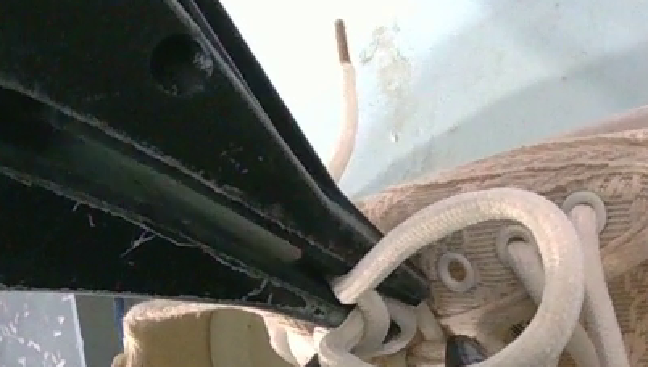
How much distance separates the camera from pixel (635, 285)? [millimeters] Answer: 129 mm
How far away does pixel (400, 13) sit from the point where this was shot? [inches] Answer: 9.2 in
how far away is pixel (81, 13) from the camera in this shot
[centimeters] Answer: 7.6 cm
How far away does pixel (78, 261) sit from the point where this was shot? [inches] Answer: 3.8 in
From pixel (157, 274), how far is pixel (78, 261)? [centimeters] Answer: 1.2 cm
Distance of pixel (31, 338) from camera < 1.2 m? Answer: Yes
